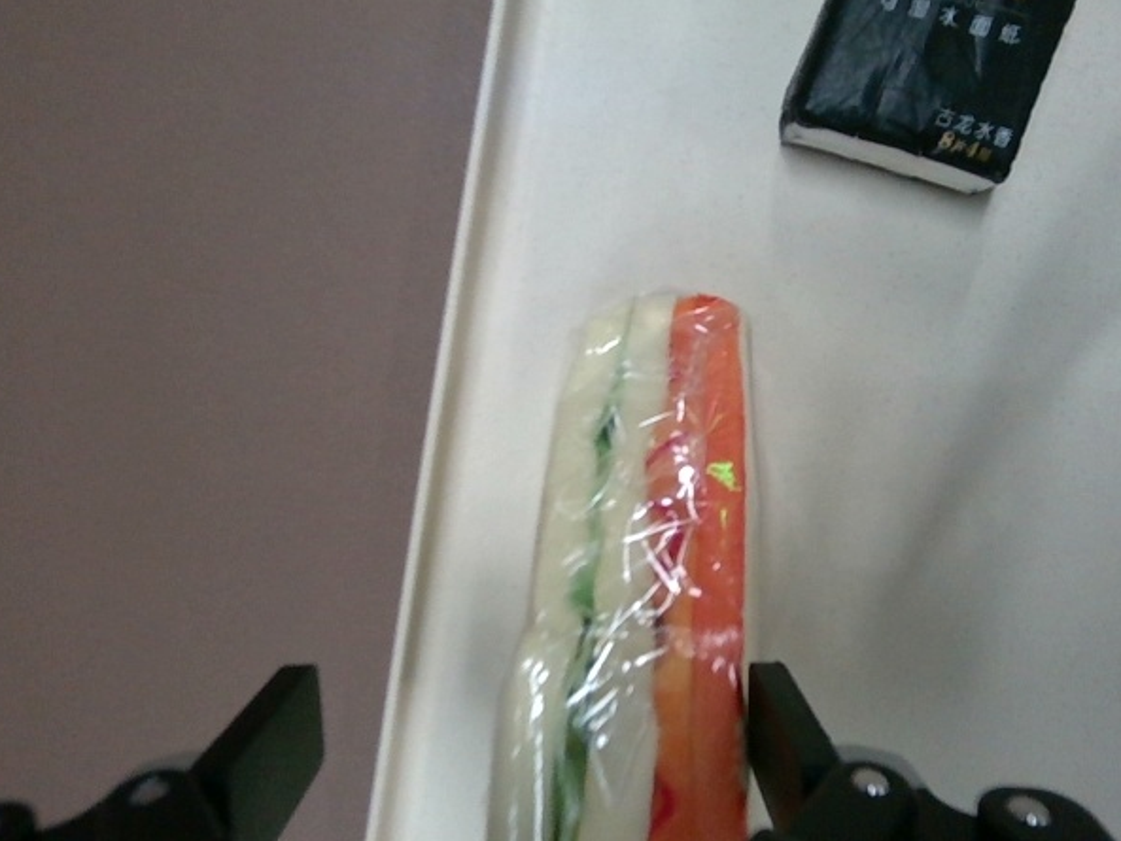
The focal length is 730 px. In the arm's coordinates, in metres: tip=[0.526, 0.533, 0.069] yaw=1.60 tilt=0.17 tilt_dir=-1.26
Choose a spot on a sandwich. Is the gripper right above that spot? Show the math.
Sandwich: at (643, 590)
Where the gripper would land: (541, 670)
Offset right in the image ≈ 0.022 m
Offset up in the image ≈ 0.017 m
Image right, in the arm's axes = (cos(yaw), sin(yaw)) = (cos(1.60), sin(1.60)) = (-0.029, 1.000)
Image up, in the arm's axes = (-sin(yaw), cos(yaw)) = (-1.000, -0.029)
Move = offset right × image right + offset up × image up = 0.022 × (-0.029, 1.000) + 0.017 × (-1.000, -0.029) = (-0.018, 0.022) m
New position = tip + move = (0.526, 0.533) + (-0.018, 0.022) = (0.508, 0.555) m
Length of the move = √((-0.018)² + 0.022²) = 0.028 m
Lined up (within 0.02 m)? 0.028 ≥ 0.02, so no
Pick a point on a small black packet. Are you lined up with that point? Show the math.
Small black packet: at (938, 59)
Where the gripper would land: (541, 670)
Offset right in the image ≈ 0.085 m
Offset up in the image ≈ 0.129 m
Image right, in the arm's axes = (cos(yaw), sin(yaw)) = (cos(1.60), sin(1.60)) = (-0.029, 1.000)
Image up, in the arm's axes = (-sin(yaw), cos(yaw)) = (-1.000, -0.029)
Move = offset right × image right + offset up × image up = 0.085 × (-0.029, 1.000) + 0.129 × (-1.000, -0.029) = (-0.131, 0.081) m
New position = tip + move = (0.526, 0.533) + (-0.131, 0.081) = (0.395, 0.614) m
Length of the move = √((-0.131)² + 0.081²) = 0.154 m
Lined up (within 0.02 m)? 0.154 ≥ 0.02, so no
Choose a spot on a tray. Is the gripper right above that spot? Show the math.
Tray: at (881, 441)
Where the gripper would land: (541, 670)
Offset right in the image ≈ 0.082 m
Offset up in the image ≈ 0.037 m
Image right, in the arm's axes = (cos(yaw), sin(yaw)) = (cos(1.60), sin(1.60)) = (-0.029, 1.000)
Image up, in the arm's axes = (-sin(yaw), cos(yaw)) = (-1.000, -0.029)
Move = offset right × image right + offset up × image up = 0.082 × (-0.029, 1.000) + 0.037 × (-1.000, -0.029) = (-0.039, 0.081) m
New position = tip + move = (0.526, 0.533) + (-0.039, 0.081) = (0.487, 0.614) m
Length of the move = √((-0.039)² + 0.081²) = 0.090 m
Lined up (within 0.02 m)? 0.090 ≥ 0.02, so no
